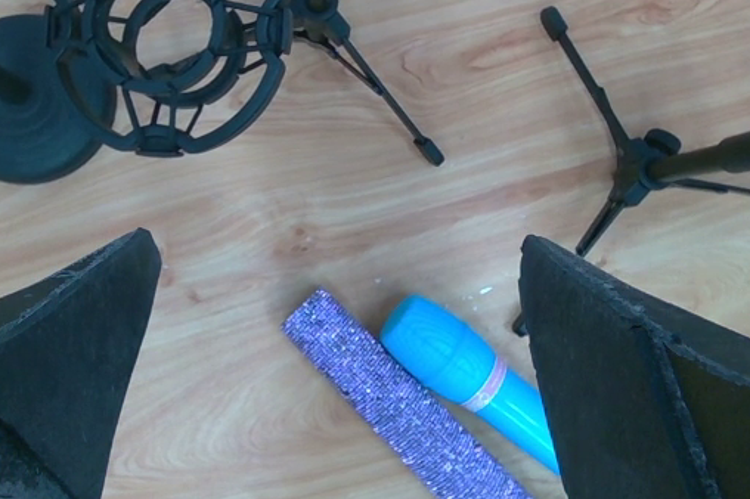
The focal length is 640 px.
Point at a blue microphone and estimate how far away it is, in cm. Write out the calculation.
Pixel: (431, 341)
Edge pixels: (465, 407), (500, 357)
Size in pixels = √((500 - 465)² + (407 - 357)²) = 61 px
Physical size ≈ 3.5 cm
Depth = focal length · physical size / size in pixels = 640 · 3.5 / 61 = 36.7 cm
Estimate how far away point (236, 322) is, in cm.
40.4
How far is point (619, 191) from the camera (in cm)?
39.7
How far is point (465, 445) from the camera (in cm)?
36.9
